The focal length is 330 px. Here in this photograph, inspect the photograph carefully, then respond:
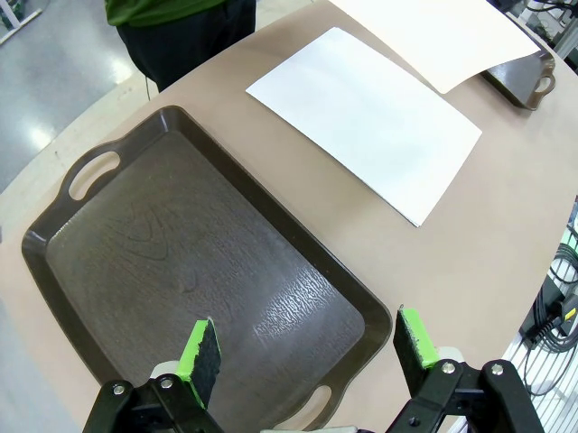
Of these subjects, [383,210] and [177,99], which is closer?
[383,210]

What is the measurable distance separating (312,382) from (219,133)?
32.1 centimetres

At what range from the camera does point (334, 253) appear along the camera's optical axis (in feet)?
1.21

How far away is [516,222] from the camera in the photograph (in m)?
0.40

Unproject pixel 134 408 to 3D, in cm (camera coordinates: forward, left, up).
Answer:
(8.3, 4.8, -5.9)

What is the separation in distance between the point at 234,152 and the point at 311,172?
0.10 metres

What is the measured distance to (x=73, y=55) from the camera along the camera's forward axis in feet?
5.05

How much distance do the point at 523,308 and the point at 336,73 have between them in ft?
1.43

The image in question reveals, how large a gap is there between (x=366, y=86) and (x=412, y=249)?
0.25 meters

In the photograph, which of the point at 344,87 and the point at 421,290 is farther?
the point at 344,87

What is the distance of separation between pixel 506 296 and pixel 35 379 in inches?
25.02

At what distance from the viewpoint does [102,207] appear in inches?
14.46

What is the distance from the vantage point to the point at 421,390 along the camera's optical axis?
0.258ft

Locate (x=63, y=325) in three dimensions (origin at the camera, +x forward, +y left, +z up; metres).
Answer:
(0.301, 0.258, -0.121)

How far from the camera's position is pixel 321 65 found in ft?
1.49

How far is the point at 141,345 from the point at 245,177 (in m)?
0.23

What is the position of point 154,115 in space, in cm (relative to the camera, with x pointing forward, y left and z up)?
(38.3, 17.1, 13.5)

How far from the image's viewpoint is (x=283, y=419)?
1.005ft

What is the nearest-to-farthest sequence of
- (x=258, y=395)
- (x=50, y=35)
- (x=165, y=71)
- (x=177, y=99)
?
(x=258, y=395)
(x=177, y=99)
(x=165, y=71)
(x=50, y=35)

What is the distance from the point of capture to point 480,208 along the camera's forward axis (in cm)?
39.9

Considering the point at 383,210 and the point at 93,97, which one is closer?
the point at 383,210

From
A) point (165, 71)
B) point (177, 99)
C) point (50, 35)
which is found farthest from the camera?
point (50, 35)

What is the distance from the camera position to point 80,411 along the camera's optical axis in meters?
0.29
